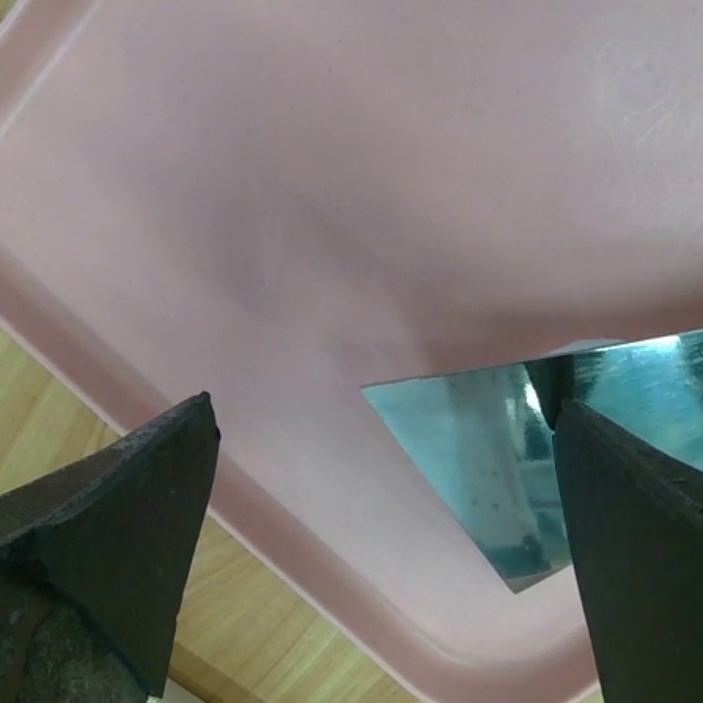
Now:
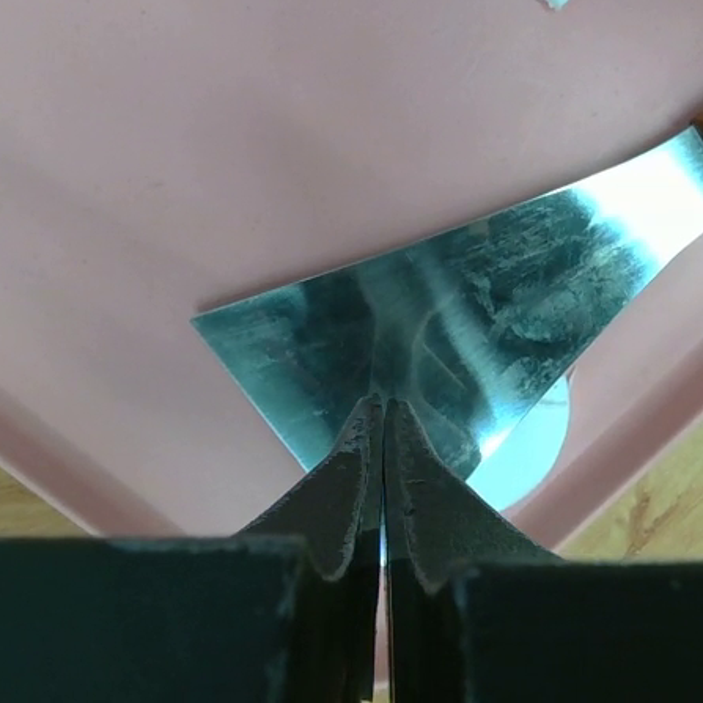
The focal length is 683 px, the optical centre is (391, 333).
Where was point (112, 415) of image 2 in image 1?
[271, 432]
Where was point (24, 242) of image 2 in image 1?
[203, 260]
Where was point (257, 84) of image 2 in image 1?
[448, 116]
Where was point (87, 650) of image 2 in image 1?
on the gripper
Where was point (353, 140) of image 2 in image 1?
[540, 177]
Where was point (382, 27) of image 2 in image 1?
[583, 64]
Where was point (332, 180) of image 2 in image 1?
[515, 215]
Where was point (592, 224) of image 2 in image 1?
moved
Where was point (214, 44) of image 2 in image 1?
[409, 75]
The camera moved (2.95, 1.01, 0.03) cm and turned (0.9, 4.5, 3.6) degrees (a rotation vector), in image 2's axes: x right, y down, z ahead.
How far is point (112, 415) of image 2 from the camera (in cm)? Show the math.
Match in image 1: (271, 432)
Lens distortion: small
Without the rotation = (271, 432) rotated by (-0.9, -4.5, -3.6) degrees = (221, 454)
Shift in x = 221 − 112 = 109 px
Pixels from centre = 221 − 391 = -170 px
Depth = (focal length × move right − pixels from centre × move ahead) ÷ shift = (683 × 2.95 − (-170) × 0.03) ÷ 109 = (2014.85 − (-5.1)) ÷ 109 = 2019.95 ÷ 109 = 18.5 cm
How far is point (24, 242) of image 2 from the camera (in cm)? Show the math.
Match in image 1: (203, 260)
Lens distortion: small
Without the rotation = (203, 260) rotated by (-0.9, -4.5, -3.6) degrees = (140, 283)
Shift in x = 140 − 24 = 116 px
Pixels from centre = 140 − 391 = -251 px
Depth = (focal length × move right − pixels from centre × move ahead) ÷ shift = (683 × 2.95 − (-251) × 0.03) ÷ 116 = (2014.85 − (-7.53)) ÷ 116 = 2022.38 ÷ 116 = 17.4 cm
